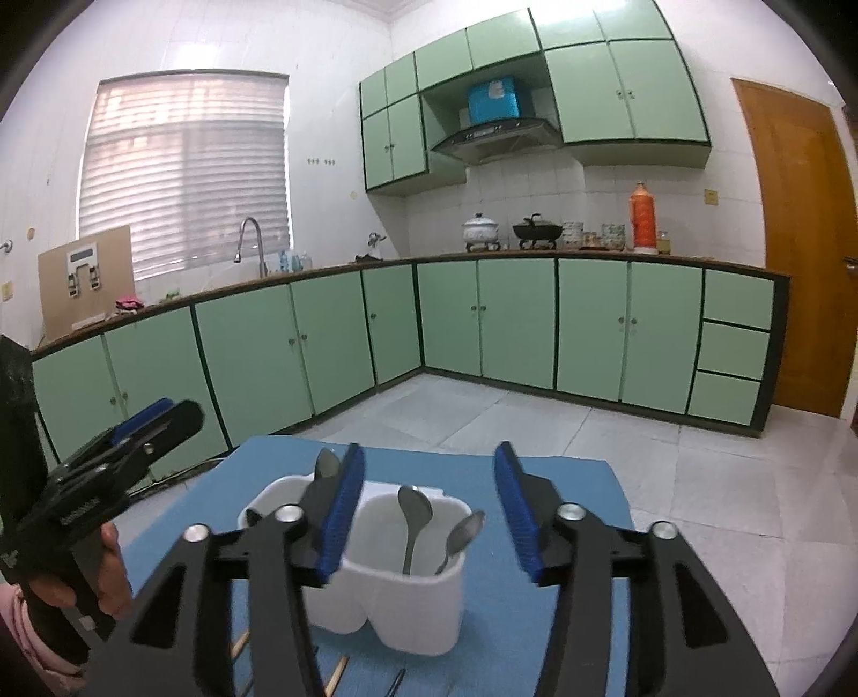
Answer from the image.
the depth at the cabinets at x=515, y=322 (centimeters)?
172.5 centimeters

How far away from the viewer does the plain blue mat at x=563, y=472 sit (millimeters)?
387 millimeters

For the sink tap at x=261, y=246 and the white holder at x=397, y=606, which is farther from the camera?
the sink tap

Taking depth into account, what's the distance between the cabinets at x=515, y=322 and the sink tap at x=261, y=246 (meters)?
1.502 meters

